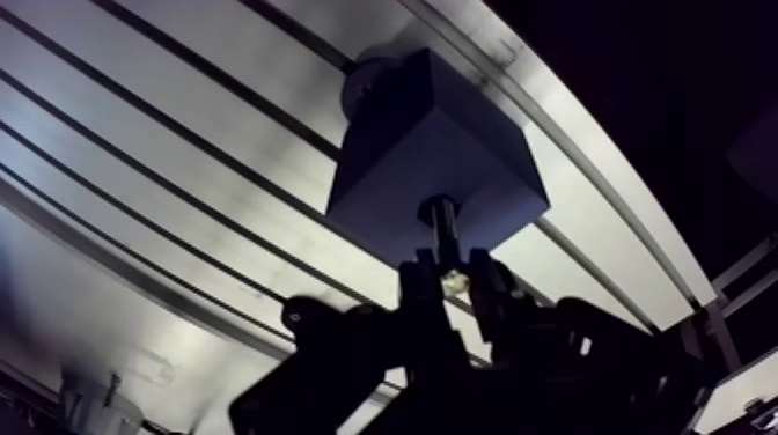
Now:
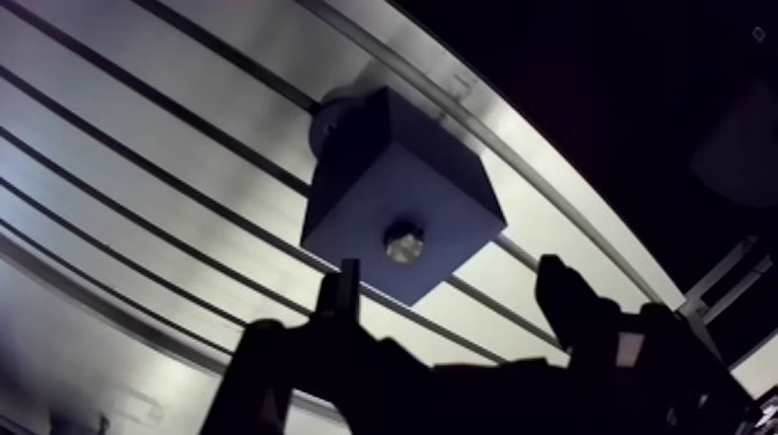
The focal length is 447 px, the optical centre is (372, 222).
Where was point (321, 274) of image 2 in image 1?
[347, 242]
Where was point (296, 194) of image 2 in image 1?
[325, 158]
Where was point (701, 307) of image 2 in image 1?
[721, 299]
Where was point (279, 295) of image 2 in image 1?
[299, 260]
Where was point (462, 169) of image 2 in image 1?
[504, 141]
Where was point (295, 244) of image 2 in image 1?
[321, 210]
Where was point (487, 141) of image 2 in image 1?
[531, 113]
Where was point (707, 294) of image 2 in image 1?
[728, 287]
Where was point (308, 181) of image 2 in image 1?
[338, 143]
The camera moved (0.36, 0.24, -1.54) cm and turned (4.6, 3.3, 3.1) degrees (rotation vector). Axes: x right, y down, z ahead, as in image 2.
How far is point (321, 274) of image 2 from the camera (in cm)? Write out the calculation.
Same point in image 1: (347, 242)
Lens distortion: small
Corrected for the turn = (347, 242) rotated by (-4.6, -3.3, -3.1) degrees = (323, 280)
Parallax in y = 280 − 274 = 6 px, too small to triangulate
Depth ≈ 33.0 cm
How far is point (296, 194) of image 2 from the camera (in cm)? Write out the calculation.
Same point in image 1: (325, 158)
Lens distortion: small
Corrected for the turn = (325, 158) rotated by (-4.6, -3.3, -3.1) degrees = (297, 197)
Parallax in y = 197 − 194 = 3 px, too small to triangulate
Depth ≈ 28.6 cm
